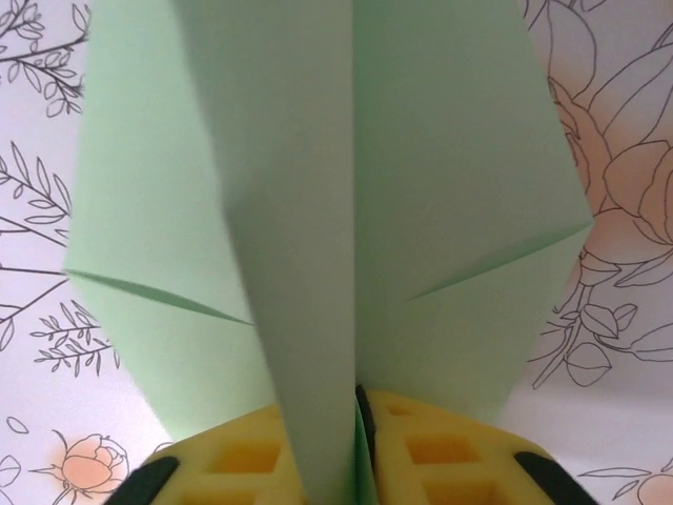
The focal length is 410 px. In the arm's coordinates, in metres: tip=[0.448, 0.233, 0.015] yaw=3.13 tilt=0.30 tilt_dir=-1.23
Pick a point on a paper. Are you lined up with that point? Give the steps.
Paper: pixel (363, 146)
Going straight down, the gripper lands at: (344, 408)
Error right in the image ≈ 0.004 m
Error up in the image ≈ 0.058 m
Image right, in the arm's axes = (cos(yaw), sin(yaw)) = (cos(3.13), sin(3.13)) = (-1.000, 0.012)
Image up, in the arm's axes = (-sin(yaw), cos(yaw)) = (-0.012, -1.000)
Move = error right × image right + error up × image up = 0.004 × (-1.000, 0.012) + 0.058 × (-0.012, -1.000) = (-0.005, -0.058) m
New position = tip + move = (0.448, 0.233) + (-0.005, -0.058) = (0.443, 0.175) m
Distance to move = √((-0.005)² + (-0.058)²) = 0.058 m
Lined up (within 0.02 m)? 0.058 ≥ 0.02, so no
